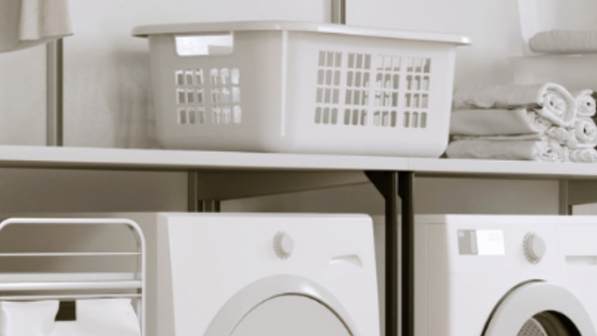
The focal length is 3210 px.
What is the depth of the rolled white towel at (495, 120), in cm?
836.2
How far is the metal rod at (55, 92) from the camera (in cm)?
761.2
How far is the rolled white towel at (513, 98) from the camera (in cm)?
836.2
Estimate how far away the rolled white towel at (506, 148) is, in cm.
834.1
